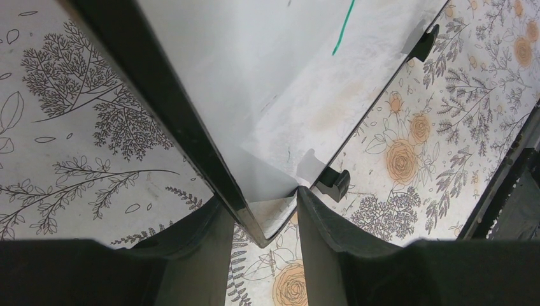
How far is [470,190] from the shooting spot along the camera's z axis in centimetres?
28.9

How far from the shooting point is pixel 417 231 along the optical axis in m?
0.26

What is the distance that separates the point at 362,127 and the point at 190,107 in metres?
0.21

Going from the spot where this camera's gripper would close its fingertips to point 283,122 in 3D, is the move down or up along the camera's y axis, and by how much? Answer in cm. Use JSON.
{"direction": "up", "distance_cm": 2.9}

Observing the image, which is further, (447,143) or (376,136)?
(447,143)

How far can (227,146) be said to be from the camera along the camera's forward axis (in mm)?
63

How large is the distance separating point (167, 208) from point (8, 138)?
0.292 ft

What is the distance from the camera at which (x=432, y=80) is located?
27.5cm

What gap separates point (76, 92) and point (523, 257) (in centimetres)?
19.3

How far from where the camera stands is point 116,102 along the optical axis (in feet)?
0.53

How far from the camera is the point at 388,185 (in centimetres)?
24.4

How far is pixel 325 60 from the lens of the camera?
0.08 m

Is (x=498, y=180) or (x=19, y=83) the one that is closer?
(x=19, y=83)

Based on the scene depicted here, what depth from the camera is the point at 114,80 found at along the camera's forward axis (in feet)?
0.53

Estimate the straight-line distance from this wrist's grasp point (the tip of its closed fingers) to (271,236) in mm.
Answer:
33

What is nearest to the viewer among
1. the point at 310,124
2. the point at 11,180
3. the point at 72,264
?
the point at 72,264

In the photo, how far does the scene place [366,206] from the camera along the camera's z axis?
23.2cm

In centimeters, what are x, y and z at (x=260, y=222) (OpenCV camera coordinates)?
(-0.5, 3.1, 12.8)

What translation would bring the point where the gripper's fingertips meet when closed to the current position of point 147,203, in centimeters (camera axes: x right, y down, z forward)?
(-7.3, 1.0, 1.7)

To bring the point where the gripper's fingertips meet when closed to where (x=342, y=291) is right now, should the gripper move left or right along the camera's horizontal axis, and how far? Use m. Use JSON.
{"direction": "right", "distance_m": 0.018}

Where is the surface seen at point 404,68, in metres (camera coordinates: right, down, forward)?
(0.127, -0.083, 0.260)

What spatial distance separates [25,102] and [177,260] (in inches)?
6.04

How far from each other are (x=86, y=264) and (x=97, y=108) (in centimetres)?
15.4

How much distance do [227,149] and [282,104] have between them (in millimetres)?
21

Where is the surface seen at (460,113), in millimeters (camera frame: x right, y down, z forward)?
(201, -45, 289)

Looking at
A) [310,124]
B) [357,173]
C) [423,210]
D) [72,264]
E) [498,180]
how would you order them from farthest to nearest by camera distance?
[498,180], [423,210], [357,173], [310,124], [72,264]

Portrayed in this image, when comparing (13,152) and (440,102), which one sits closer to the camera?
(13,152)
